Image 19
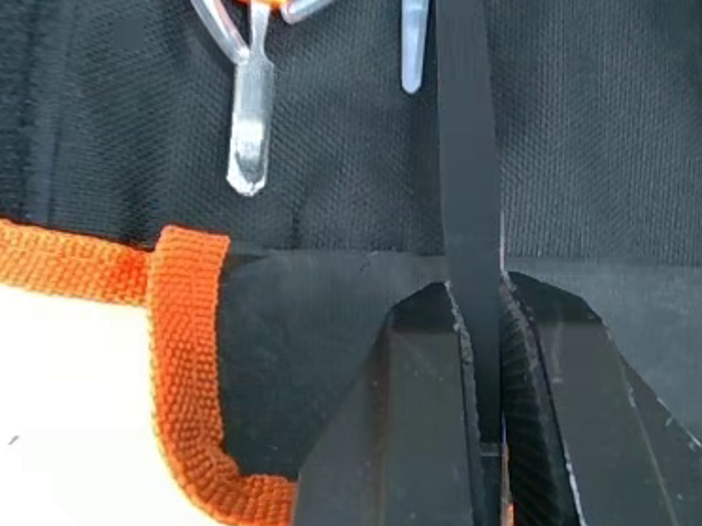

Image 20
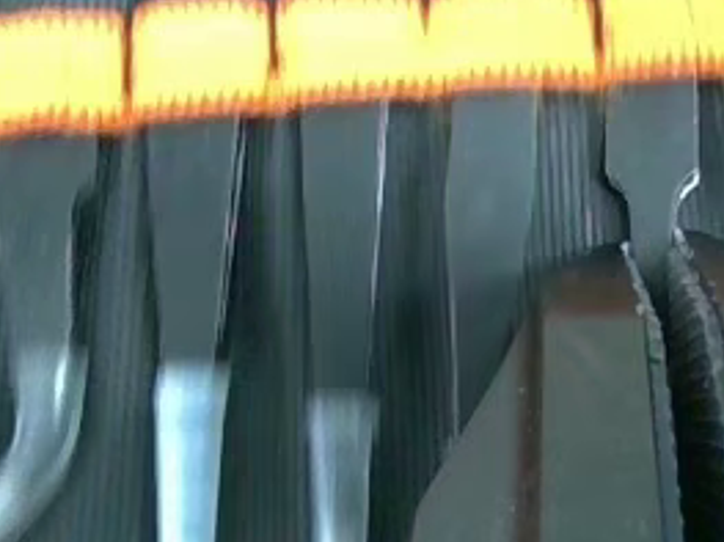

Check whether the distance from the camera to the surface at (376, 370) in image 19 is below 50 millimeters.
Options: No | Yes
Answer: No
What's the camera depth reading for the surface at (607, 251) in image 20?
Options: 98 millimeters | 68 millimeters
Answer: 98 millimeters
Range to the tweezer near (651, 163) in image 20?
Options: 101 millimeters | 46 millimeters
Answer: 101 millimeters
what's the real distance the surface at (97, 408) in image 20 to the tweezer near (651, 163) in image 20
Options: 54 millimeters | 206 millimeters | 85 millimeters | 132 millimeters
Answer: 54 millimeters
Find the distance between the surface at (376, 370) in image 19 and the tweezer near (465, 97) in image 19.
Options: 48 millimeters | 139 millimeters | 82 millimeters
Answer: 48 millimeters
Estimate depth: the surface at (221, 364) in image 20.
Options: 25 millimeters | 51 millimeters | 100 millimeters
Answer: 100 millimeters
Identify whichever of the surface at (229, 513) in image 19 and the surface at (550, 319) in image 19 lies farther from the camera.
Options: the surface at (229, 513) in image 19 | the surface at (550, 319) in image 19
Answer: the surface at (229, 513) in image 19
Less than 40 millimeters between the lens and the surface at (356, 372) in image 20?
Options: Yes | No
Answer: No
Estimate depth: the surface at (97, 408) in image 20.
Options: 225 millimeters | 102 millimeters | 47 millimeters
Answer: 102 millimeters
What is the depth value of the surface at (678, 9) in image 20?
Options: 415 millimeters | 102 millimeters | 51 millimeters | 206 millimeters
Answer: 102 millimeters
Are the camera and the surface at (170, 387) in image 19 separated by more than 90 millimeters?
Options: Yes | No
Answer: Yes
